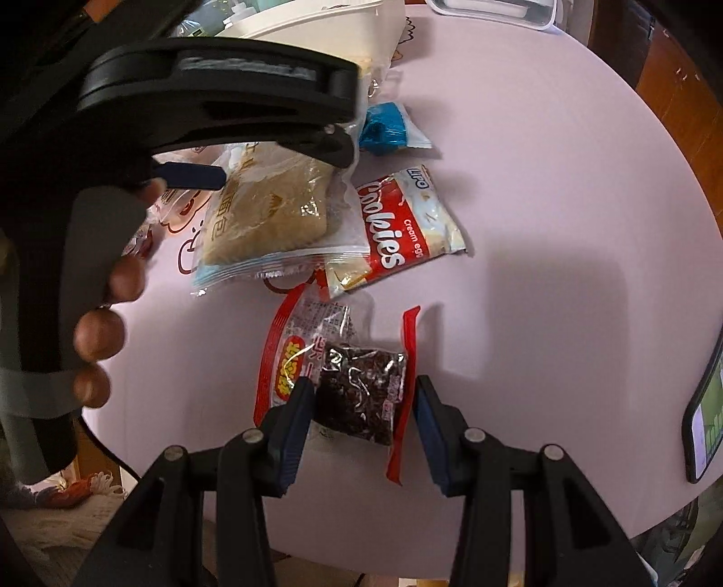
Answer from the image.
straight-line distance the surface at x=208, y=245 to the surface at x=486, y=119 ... 225mm
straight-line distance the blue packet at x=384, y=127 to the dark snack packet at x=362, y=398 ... 153mm
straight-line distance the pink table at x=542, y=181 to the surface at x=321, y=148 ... 146mm
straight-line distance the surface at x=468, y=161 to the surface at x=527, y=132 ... 72mm
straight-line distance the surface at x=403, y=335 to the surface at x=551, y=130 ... 212mm
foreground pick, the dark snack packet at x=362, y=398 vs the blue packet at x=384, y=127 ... the dark snack packet
